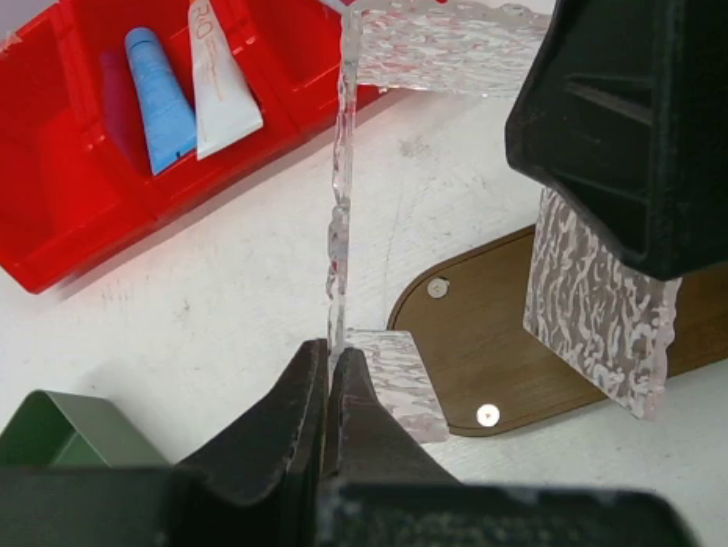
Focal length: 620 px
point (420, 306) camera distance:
14 inches.
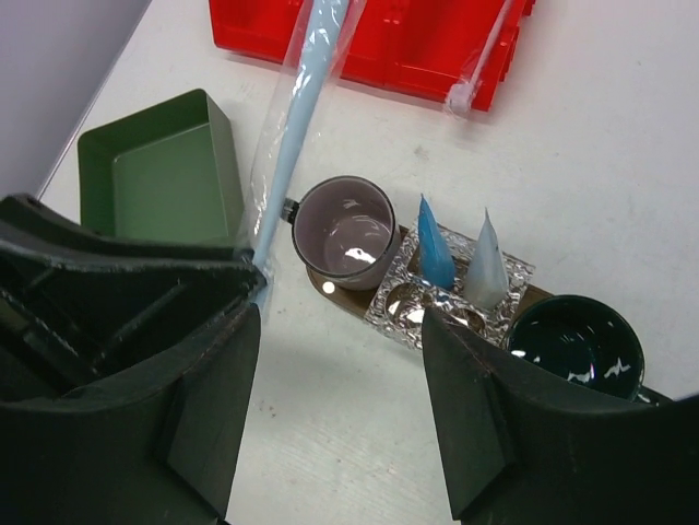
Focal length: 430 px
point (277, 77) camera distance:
22 inches.
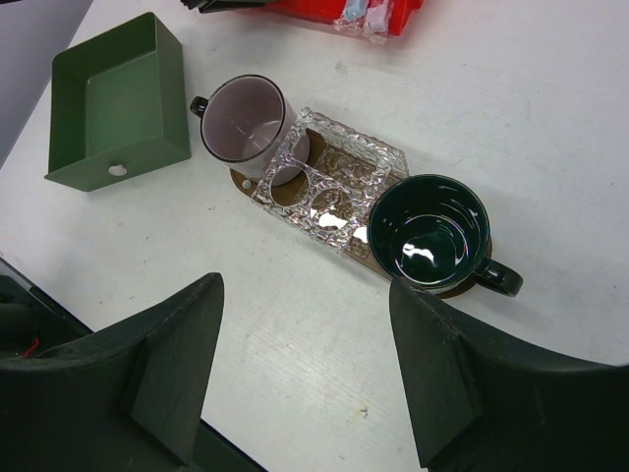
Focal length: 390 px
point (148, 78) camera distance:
22 inches.
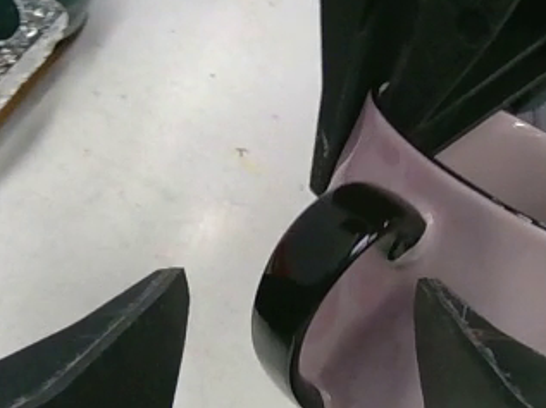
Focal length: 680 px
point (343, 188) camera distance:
5 inches.
